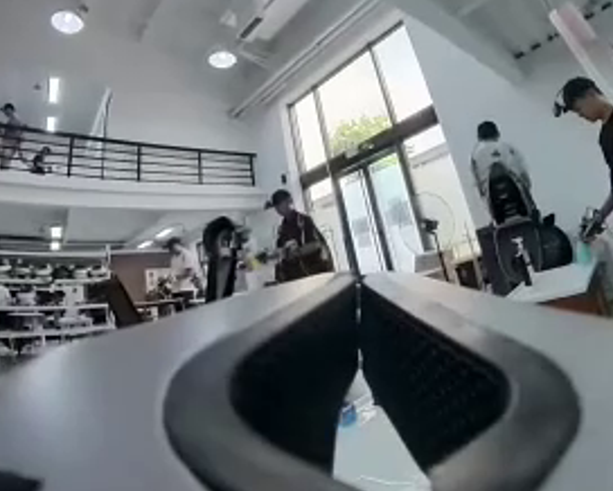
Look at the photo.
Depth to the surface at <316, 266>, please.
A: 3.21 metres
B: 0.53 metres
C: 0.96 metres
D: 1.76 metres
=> A
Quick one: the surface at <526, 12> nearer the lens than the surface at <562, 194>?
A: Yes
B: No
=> A
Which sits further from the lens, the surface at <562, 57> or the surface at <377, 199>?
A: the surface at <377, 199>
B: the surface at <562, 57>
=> A
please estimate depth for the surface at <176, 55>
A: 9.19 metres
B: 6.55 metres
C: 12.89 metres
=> B
